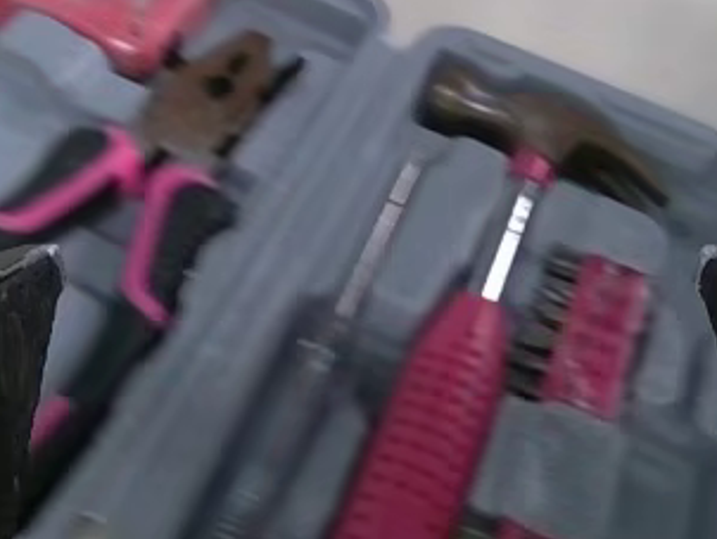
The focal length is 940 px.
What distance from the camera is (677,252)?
26.1cm

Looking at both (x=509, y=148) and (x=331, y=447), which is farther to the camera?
(x=509, y=148)

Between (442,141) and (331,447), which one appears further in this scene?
(442,141)

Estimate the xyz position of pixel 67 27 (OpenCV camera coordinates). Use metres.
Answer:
(-0.081, -0.068, 0.254)

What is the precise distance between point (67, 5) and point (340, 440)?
0.145 m

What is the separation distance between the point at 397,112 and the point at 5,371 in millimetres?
188

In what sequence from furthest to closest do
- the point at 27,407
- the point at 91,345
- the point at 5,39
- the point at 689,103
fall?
the point at 689,103 → the point at 5,39 → the point at 91,345 → the point at 27,407

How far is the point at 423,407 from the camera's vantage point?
0.210m

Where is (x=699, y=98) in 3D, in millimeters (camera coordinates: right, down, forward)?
(112, -57, 313)

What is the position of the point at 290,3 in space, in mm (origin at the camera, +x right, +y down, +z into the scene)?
(-21, -83, 285)

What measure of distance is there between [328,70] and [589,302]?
97mm

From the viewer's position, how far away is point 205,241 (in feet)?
0.743

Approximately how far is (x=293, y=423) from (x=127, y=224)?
0.212 feet

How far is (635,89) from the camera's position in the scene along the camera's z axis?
30.9cm

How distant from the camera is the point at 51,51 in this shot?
0.250 meters

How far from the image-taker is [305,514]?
198mm

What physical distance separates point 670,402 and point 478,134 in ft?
0.296

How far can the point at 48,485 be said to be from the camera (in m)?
0.186

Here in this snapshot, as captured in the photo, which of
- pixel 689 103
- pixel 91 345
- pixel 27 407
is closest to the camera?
pixel 27 407

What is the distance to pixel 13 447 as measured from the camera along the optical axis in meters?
0.086

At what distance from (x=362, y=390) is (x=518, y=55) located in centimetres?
12.3

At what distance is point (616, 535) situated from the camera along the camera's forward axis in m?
0.210

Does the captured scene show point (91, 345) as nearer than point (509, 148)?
Yes
